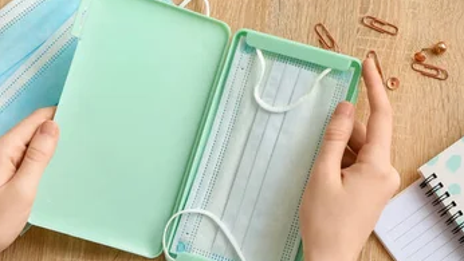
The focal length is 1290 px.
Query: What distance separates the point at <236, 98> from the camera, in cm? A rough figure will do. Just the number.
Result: 97
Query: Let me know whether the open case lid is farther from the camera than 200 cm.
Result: nope
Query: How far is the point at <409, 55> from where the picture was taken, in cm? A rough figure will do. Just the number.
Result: 98
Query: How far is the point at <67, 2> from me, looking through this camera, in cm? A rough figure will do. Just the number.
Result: 99
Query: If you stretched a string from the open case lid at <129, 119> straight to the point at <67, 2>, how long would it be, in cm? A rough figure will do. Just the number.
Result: 11
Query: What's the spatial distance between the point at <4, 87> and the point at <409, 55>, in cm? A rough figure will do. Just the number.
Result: 31
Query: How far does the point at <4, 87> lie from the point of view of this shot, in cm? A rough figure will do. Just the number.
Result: 98
